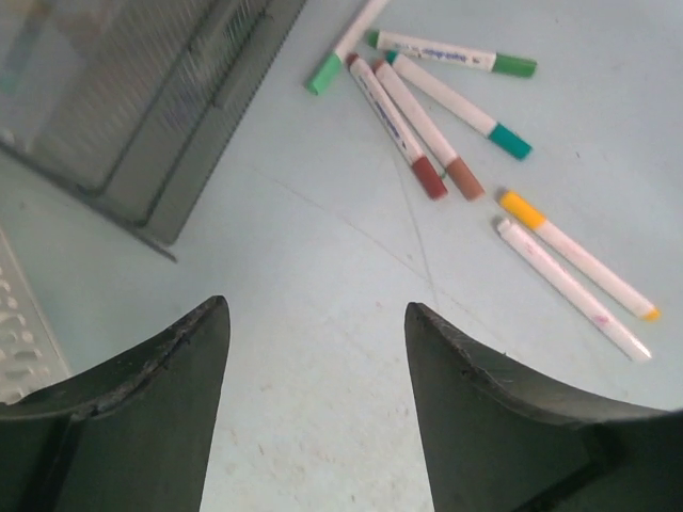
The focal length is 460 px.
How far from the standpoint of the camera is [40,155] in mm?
161

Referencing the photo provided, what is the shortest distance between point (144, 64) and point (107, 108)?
2.7 cm

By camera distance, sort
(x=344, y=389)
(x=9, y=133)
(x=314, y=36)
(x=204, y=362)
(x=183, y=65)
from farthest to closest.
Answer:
(x=314, y=36) > (x=344, y=389) > (x=183, y=65) > (x=9, y=133) > (x=204, y=362)

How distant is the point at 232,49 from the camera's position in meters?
0.269

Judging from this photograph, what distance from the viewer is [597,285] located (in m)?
0.311

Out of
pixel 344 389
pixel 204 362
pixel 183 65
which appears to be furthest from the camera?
pixel 344 389

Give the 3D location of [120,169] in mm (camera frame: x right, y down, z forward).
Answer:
(-104, -41, 209)

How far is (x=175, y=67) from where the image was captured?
21.9 cm

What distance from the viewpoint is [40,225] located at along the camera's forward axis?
30.4 cm

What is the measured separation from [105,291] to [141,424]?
251 millimetres

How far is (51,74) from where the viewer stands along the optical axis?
152mm

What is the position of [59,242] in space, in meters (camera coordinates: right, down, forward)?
(-0.193, -0.009, 0.303)

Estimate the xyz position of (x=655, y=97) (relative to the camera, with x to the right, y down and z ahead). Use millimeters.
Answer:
(228, -115, 344)

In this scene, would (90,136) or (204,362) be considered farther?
(90,136)

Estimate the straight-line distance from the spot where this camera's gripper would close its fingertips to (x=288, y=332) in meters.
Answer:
0.154

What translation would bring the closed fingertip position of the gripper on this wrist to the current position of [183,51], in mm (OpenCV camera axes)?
(-68, -118, 70)

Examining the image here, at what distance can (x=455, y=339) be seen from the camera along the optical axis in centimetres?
10.8

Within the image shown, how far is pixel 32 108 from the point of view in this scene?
151mm

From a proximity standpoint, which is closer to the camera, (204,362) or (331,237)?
(204,362)

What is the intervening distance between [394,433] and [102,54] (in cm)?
25.4

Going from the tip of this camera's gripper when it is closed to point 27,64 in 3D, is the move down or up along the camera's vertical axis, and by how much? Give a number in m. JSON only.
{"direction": "up", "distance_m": 0.080}

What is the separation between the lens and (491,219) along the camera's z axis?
31.9 cm

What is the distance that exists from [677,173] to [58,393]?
391mm

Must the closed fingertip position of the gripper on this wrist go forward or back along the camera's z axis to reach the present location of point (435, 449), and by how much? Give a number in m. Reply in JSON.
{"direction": "back", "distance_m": 0.037}

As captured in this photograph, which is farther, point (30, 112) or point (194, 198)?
point (194, 198)

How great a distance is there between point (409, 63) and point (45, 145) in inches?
9.82

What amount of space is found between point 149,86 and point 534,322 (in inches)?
10.44
